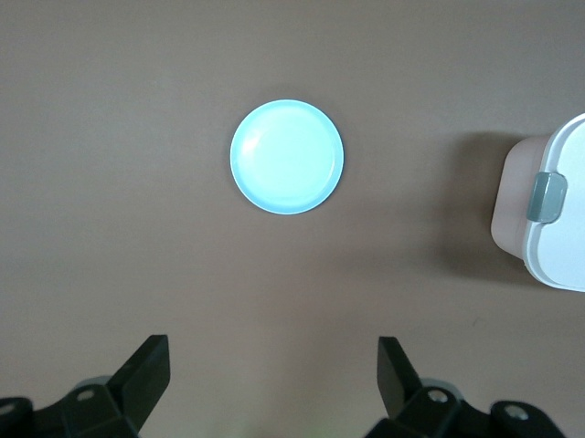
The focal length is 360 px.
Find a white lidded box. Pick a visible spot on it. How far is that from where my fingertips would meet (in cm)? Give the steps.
Where the fingertips would meet: pixel (273, 356), depth ≈ 16.4 cm
White lidded box: pixel (553, 214), depth ≈ 45.9 cm
Forward = object depth - fingertip depth = 45.9 - 16.4 = 29.5 cm
Right of the fingertips ≈ 34.8 cm
Down from the fingertips ≈ -7.3 cm
Distance = √(forward² + right² + down²) = √(29.5² + 34.8² + (-7.3)²) = 46.2 cm
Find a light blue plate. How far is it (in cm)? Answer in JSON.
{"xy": [288, 158], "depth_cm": 59.5}
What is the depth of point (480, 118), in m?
0.592
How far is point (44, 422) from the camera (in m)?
0.101
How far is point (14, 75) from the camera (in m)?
0.577
